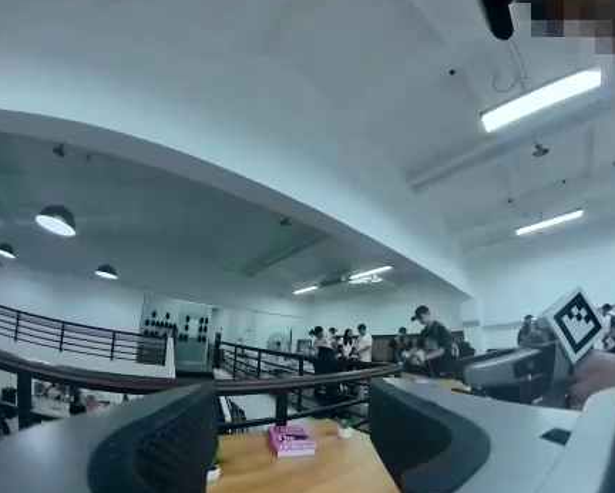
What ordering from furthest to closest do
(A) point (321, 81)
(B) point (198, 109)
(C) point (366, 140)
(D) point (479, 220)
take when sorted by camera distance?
(D) point (479, 220) > (C) point (366, 140) > (A) point (321, 81) > (B) point (198, 109)

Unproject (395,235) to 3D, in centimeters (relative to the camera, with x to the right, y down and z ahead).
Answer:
(95.0, -13.0, 228.1)

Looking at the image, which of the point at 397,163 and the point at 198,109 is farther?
the point at 397,163

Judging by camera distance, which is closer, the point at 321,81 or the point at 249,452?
the point at 249,452

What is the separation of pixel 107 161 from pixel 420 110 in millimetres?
4214

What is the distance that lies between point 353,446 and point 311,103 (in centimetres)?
285.2

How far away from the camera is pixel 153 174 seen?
2821mm

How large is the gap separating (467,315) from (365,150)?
4.17 metres

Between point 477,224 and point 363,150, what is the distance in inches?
122.20

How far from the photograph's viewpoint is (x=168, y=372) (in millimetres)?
3969

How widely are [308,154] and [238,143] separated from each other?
64.7 cm

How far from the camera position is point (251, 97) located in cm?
160.8

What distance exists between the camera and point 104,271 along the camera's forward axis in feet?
11.80

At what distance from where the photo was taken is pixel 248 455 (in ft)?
1.82

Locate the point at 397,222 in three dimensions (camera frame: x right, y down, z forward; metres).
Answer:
(1.059, -0.291, 2.463)

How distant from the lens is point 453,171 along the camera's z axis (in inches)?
106.46

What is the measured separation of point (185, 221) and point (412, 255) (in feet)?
13.54

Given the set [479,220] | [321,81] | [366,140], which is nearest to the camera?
[321,81]

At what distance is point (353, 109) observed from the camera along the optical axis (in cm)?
232.4

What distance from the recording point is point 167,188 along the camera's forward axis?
315.2 cm

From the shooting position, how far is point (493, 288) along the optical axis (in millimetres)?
3943

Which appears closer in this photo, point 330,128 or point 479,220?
point 330,128

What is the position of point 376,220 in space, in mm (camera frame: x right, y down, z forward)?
(684, -269, 2115)
